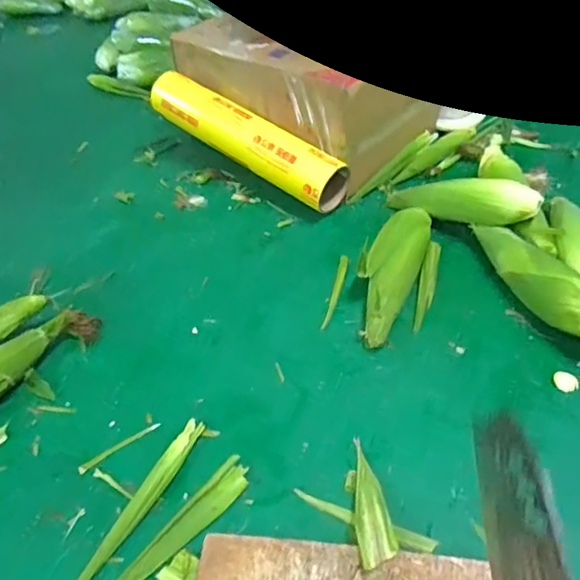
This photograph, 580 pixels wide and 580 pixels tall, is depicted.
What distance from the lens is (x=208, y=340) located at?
728mm

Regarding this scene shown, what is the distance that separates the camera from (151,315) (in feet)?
2.481

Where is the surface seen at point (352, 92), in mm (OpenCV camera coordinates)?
(94, -300, 812)

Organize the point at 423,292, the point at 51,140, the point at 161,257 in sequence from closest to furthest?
the point at 423,292 → the point at 161,257 → the point at 51,140

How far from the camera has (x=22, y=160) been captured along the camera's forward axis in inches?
46.25

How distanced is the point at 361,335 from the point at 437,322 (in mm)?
107

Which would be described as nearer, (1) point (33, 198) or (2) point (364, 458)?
(2) point (364, 458)

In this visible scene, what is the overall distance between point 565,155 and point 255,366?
0.719 m

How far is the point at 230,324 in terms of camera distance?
2.452 feet

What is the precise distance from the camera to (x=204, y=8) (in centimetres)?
139.1

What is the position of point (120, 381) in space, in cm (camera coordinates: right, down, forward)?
(-21.7, 11.7, 68.2)

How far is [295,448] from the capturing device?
0.600 meters

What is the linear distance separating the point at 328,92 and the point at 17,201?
0.650 m

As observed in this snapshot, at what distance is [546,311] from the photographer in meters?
0.669

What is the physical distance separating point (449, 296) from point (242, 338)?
0.294 meters

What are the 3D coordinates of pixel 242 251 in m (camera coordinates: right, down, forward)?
(-0.076, -0.062, 0.855)

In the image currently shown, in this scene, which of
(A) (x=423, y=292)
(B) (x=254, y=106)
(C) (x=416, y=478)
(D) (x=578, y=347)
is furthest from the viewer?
(B) (x=254, y=106)

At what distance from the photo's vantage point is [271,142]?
0.880 metres

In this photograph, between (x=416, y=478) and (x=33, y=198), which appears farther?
(x=33, y=198)

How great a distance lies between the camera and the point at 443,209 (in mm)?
836

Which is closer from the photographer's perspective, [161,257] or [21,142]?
[161,257]

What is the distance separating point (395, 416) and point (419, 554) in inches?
6.49

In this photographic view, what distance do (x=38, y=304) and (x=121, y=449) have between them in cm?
24.0
